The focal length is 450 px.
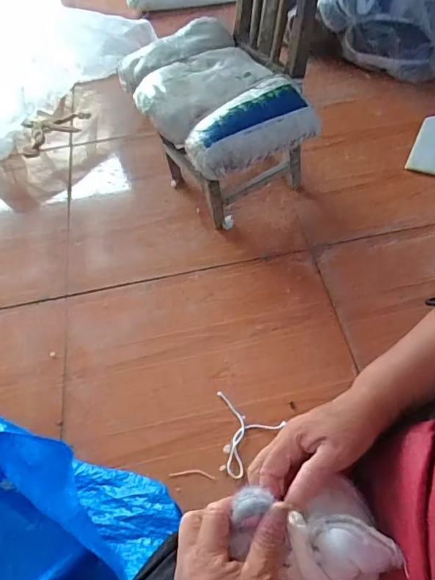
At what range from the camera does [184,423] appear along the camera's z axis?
86.7 cm

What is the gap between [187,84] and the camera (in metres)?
0.996

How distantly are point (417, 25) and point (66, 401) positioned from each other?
1.443m

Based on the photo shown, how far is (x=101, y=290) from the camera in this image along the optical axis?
1097 mm

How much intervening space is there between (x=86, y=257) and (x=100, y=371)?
1.055 feet

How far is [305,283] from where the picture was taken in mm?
1042

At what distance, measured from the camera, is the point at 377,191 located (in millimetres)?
1185

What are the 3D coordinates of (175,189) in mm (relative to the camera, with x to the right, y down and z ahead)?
(-112, -272, 1264)

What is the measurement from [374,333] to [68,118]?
1173 millimetres

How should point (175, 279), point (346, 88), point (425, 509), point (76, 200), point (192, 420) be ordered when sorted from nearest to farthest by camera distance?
point (425, 509) < point (192, 420) < point (175, 279) < point (76, 200) < point (346, 88)

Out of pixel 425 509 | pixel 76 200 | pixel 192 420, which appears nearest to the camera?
pixel 425 509

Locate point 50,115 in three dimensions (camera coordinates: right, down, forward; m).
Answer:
(-0.540, -0.567, 1.567)

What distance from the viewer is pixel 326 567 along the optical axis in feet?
1.111

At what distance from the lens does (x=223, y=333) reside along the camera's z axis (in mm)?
976

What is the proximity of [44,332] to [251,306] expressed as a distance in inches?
18.03

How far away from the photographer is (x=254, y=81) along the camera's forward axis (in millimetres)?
976

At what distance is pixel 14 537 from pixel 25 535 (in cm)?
1.7

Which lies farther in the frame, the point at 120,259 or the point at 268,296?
the point at 120,259

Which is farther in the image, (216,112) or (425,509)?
(216,112)

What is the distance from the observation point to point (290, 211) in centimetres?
117.0

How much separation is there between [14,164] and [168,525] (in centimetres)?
116.3

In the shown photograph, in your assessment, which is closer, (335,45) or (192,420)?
(192,420)

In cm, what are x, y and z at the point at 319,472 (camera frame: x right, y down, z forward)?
(8.2, 14.7, 35.0)
